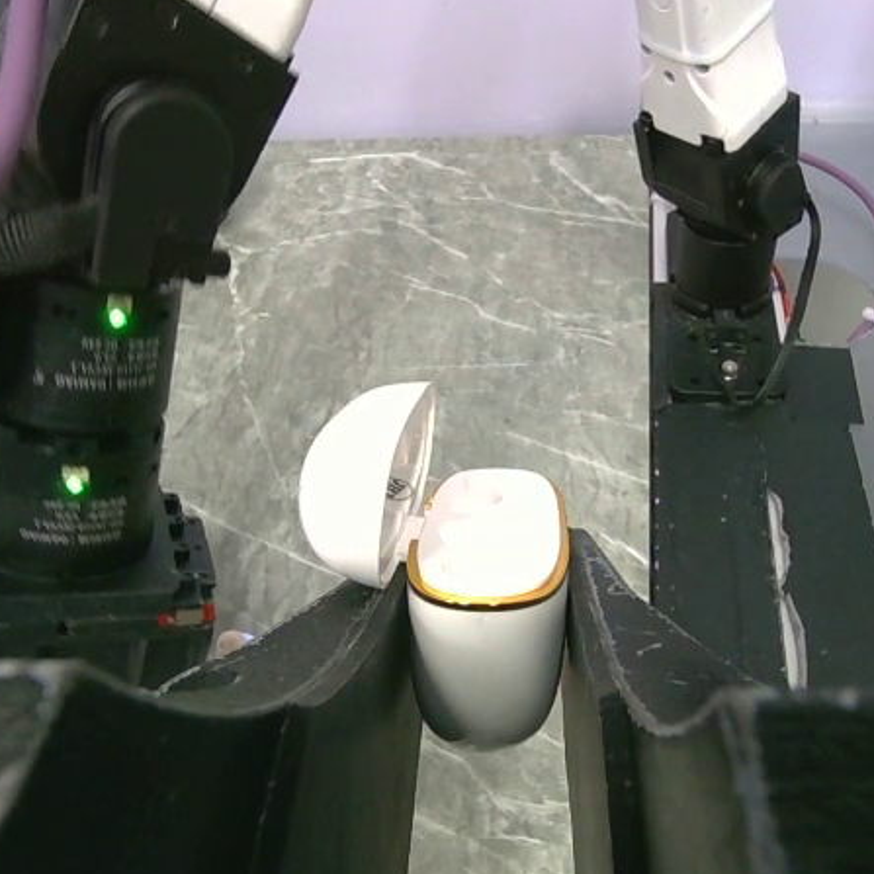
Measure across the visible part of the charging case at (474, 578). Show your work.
Actual size ≈ 5.3 cm
Edges: (357, 400), (553, 699)
Size in the image = √((553 - 357)² + (699 - 400)²) = 358 px
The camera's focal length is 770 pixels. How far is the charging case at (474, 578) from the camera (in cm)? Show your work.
Distance from the camera = focal length × actual size / size in the image = 770 × 5.3 / 358 = 11.4 cm
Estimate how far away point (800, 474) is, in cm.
42.7
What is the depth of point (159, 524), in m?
0.30
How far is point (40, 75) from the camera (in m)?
0.19
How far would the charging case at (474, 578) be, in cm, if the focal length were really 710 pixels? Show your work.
Distance from the camera = focal length × actual size / size in the image = 710 × 5.3 / 358 = 10.5 cm
